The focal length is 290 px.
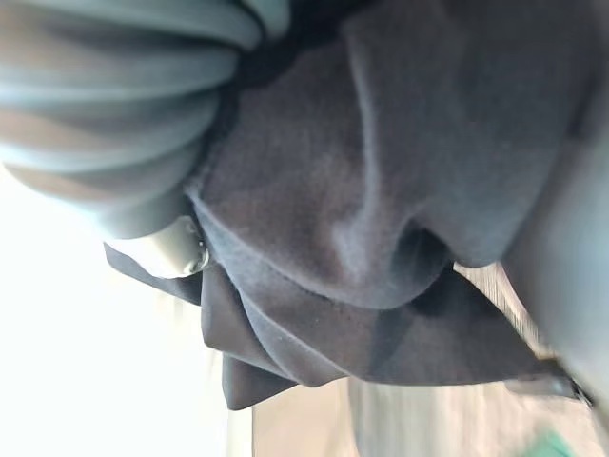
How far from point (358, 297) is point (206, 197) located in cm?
4.2

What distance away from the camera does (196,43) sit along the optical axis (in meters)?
0.049

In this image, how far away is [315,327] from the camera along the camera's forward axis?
83mm

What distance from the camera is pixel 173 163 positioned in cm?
6.1

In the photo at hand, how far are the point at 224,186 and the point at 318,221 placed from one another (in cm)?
2.2

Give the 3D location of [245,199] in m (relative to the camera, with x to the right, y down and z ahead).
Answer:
(-0.011, -0.009, 0.063)

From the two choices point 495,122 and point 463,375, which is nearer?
point 495,122

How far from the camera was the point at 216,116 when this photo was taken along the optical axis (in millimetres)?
60

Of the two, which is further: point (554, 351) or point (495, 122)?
point (554, 351)

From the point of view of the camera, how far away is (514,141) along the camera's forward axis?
5.3 centimetres

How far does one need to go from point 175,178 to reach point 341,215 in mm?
38

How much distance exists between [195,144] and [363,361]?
0.075 metres

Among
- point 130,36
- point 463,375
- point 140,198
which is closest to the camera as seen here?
point 130,36

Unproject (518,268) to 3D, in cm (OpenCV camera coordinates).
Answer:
(5.6, 0.7, 7.3)

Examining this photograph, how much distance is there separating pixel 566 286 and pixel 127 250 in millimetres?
110

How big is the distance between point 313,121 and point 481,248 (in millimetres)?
49

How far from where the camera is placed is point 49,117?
48 millimetres

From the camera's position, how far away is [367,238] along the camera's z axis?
6.0 centimetres

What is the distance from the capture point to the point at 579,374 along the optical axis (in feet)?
0.237

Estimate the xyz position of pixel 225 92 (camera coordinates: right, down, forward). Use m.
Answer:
(-0.014, -0.030, 0.059)

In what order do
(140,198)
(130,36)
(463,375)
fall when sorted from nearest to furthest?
1. (130,36)
2. (140,198)
3. (463,375)

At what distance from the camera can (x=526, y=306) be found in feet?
0.253

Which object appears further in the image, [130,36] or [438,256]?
[438,256]
